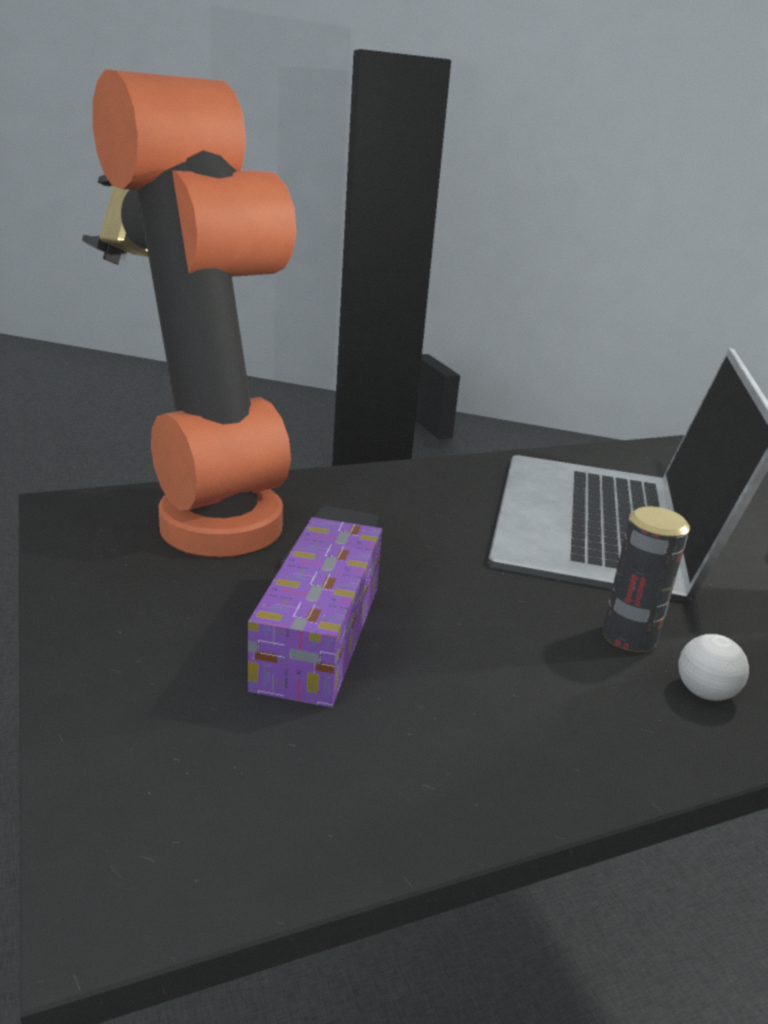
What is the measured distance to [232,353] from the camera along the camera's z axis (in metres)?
0.832

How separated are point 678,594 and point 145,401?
283.8cm

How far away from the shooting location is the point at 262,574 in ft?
2.755

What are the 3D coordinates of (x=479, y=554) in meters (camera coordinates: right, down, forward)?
(0.109, 0.049, 0.914)

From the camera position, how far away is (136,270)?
3667 mm

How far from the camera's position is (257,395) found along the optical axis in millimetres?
3487

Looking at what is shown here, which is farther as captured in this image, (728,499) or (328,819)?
(728,499)

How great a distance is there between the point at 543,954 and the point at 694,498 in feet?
2.551

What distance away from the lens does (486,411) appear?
346.0 cm

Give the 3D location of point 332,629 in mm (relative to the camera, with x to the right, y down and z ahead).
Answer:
(-41, 93, 637)

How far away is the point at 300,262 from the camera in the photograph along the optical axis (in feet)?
11.240

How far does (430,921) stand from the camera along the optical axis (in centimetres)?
128.4

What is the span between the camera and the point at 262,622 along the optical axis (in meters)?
0.638

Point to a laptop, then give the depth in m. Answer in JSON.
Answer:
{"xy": [596, 503], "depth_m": 1.031}

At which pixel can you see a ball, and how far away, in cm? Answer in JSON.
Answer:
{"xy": [713, 667], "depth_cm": 67.9}

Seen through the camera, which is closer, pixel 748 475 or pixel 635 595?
pixel 635 595

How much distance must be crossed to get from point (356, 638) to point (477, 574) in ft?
0.629

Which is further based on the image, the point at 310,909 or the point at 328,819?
the point at 328,819

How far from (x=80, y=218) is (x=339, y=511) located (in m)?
3.271
